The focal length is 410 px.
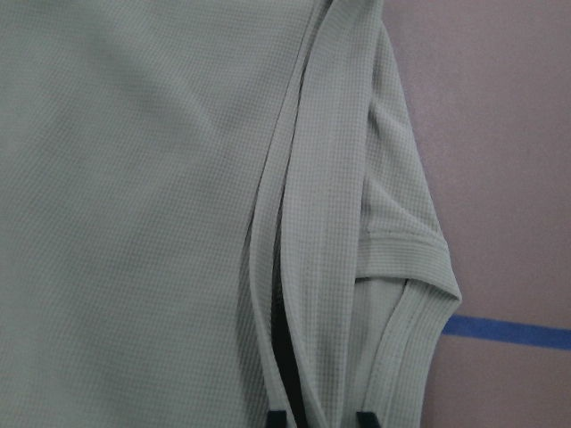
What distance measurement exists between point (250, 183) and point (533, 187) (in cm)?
15.2

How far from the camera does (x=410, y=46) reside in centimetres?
24.5

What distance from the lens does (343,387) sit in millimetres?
176

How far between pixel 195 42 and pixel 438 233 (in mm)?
171

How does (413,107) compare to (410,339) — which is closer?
(410,339)

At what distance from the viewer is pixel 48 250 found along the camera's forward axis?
195mm

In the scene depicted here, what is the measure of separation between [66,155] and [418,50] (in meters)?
0.205

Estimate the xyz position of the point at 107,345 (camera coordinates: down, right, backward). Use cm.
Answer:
(5.9, -7.9, -18.3)

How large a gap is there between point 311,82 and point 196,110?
66mm

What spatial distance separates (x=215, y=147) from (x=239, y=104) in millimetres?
29

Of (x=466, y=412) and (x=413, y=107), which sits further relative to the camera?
(x=413, y=107)

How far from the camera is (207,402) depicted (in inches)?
6.99

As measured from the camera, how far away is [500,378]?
190 millimetres

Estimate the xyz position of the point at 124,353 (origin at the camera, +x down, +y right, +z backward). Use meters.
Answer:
(0.062, -0.072, -0.182)

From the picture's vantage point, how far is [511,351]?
19.4 cm

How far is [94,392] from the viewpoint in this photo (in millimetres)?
176

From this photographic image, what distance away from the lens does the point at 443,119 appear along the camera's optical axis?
231 mm

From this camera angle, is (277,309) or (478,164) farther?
(478,164)

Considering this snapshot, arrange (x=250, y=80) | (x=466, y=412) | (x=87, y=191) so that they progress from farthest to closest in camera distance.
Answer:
(x=250, y=80), (x=87, y=191), (x=466, y=412)

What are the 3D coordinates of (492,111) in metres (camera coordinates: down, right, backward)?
(-0.057, 0.117, -0.235)

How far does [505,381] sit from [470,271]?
0.052 meters

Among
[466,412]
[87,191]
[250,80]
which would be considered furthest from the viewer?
[250,80]

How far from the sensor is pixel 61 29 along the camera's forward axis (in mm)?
233
